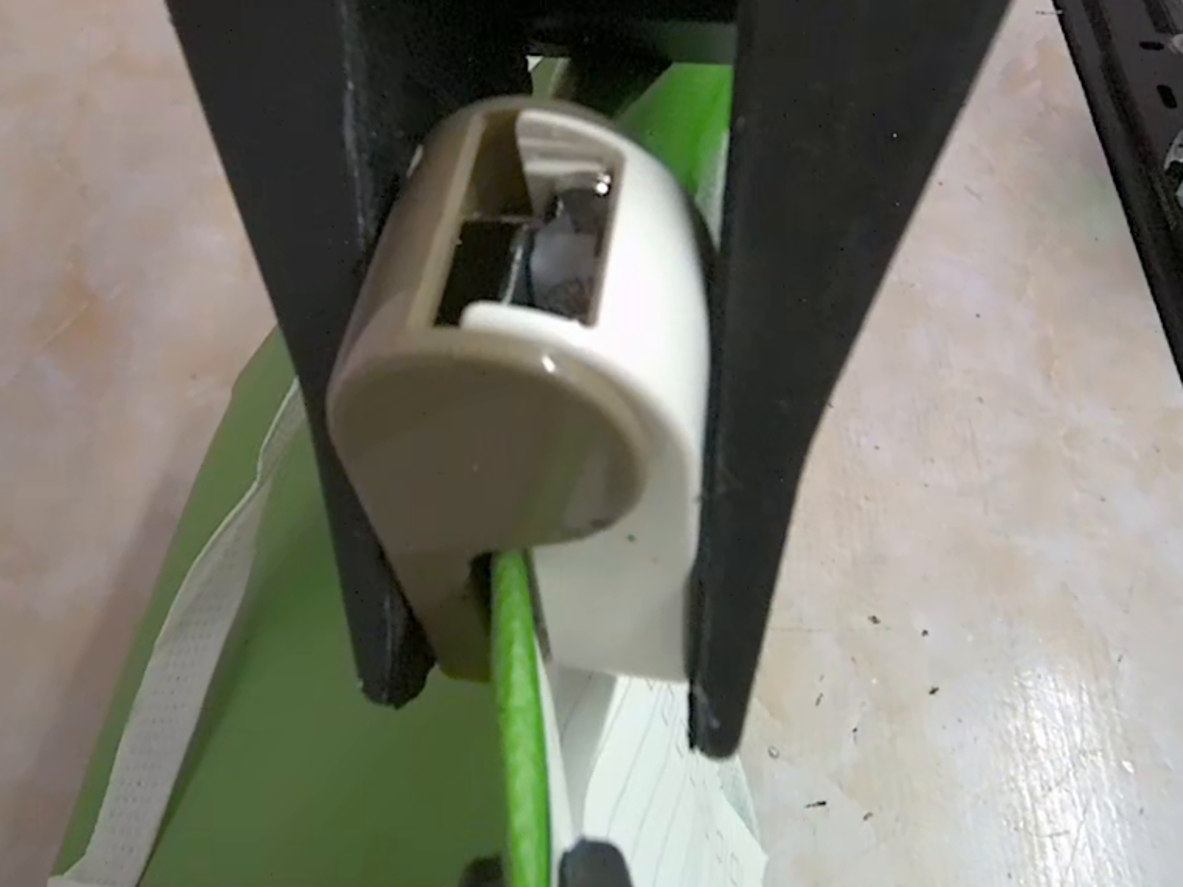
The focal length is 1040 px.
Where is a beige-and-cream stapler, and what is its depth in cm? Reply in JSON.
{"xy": [523, 389], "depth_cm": 8.3}
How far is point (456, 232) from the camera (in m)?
0.090
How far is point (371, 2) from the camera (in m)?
0.093
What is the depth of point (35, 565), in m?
0.365
